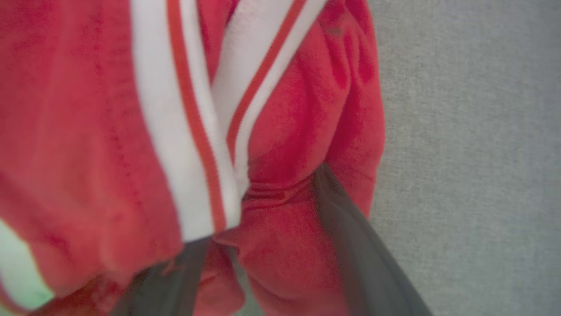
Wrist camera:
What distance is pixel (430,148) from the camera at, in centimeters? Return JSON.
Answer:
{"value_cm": 9.7}
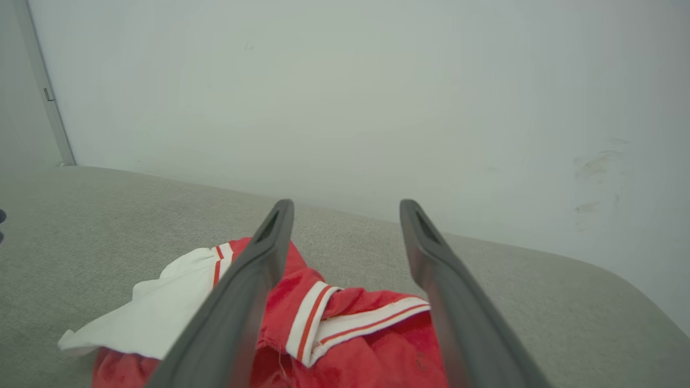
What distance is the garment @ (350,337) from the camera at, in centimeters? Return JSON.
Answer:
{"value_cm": 17.8}
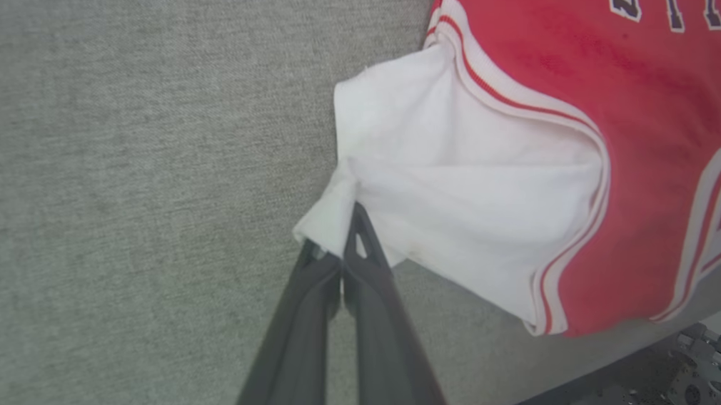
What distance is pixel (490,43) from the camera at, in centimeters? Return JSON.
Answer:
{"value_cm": 14.4}
